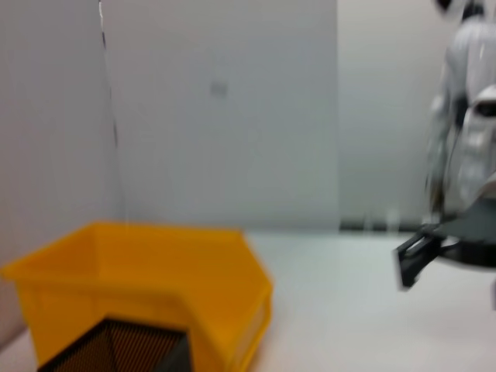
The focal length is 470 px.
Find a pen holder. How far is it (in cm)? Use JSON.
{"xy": [117, 349], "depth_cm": 35.5}
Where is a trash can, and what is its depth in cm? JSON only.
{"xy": [156, 287], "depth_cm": 37.1}
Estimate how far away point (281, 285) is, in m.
0.62
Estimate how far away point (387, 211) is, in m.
2.60
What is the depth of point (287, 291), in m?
0.60
